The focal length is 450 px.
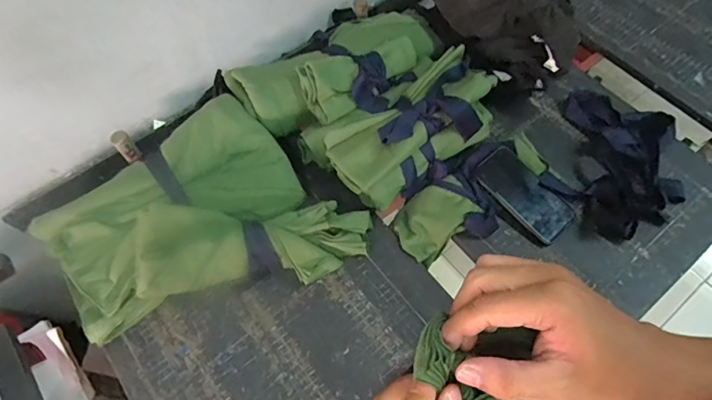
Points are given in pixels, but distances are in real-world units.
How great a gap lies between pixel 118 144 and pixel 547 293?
636mm

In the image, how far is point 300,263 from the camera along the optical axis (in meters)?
0.587

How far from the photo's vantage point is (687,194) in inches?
25.68

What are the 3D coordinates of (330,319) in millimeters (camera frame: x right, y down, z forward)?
(-33, 158, 589)

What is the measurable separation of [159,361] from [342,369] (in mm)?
234

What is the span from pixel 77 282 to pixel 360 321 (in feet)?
1.195

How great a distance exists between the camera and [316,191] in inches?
27.39

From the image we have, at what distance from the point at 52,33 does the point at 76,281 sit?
1.076ft

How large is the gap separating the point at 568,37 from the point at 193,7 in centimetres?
55.5

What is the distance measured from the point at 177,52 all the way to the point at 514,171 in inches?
21.53

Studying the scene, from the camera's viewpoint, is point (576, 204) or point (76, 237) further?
point (576, 204)

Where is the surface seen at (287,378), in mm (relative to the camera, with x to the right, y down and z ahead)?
(-86, 224, 557)

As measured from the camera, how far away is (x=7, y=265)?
0.640 metres

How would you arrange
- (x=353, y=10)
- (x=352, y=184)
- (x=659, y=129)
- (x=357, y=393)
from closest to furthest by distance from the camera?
(x=357, y=393), (x=352, y=184), (x=659, y=129), (x=353, y=10)

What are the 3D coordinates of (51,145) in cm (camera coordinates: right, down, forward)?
(-44.7, -8.0, 65.4)

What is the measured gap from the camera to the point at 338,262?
1.980 feet

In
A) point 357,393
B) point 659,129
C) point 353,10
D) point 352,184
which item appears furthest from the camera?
point 353,10

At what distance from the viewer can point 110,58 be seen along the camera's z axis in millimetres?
649

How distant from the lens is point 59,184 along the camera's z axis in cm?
68.8

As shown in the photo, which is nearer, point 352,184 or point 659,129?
point 352,184

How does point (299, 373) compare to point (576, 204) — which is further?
point (576, 204)

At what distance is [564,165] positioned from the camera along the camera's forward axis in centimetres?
68.0

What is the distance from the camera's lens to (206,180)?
0.610 m
